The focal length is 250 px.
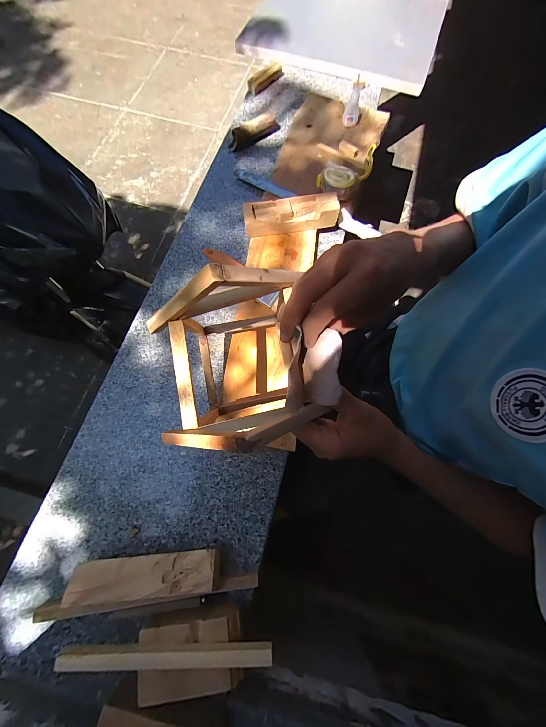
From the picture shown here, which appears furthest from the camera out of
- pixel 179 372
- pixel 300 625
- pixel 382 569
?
pixel 382 569

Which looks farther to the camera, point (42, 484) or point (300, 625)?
point (42, 484)

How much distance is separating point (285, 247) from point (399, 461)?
369 millimetres

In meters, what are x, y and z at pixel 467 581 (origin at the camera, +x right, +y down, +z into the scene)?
(0.700, 0.784, 0.909)

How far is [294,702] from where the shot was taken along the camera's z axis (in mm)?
298

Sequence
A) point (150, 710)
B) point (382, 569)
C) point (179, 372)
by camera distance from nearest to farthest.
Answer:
point (179, 372), point (150, 710), point (382, 569)

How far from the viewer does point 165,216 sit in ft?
5.259

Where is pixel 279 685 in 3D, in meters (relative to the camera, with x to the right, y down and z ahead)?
(0.008, 0.401, 0.315)

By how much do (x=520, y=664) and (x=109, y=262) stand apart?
226.1 cm

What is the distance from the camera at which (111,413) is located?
14.59 inches

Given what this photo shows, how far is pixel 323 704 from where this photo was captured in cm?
30.4

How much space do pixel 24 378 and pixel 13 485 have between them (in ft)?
1.649

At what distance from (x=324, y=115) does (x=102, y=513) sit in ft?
2.757

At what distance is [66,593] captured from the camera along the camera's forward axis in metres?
0.270

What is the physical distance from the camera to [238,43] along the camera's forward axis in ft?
2.010

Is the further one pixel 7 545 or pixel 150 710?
pixel 7 545

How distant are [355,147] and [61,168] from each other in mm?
726

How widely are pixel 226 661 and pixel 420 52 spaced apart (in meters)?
1.469

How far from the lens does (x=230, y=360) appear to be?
37.9cm

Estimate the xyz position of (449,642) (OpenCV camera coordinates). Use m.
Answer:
(0.500, 0.792, 0.718)

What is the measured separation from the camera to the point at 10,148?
591 millimetres

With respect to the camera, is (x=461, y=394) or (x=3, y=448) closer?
(x=461, y=394)

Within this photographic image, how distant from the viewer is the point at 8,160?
22.59 inches
